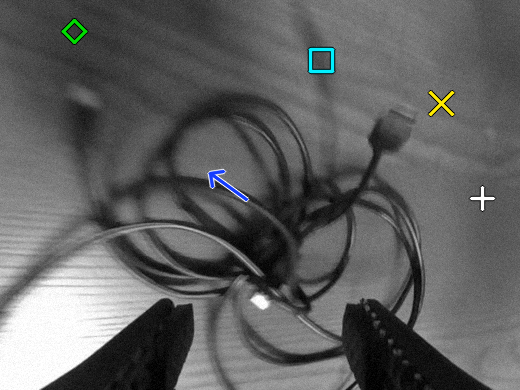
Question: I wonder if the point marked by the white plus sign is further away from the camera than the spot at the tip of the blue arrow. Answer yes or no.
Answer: yes

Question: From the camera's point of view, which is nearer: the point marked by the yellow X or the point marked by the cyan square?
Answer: the point marked by the cyan square

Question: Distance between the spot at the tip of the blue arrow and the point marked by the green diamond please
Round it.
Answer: approximately 0.10m

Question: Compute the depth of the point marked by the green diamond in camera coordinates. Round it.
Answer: approximately 0.16m

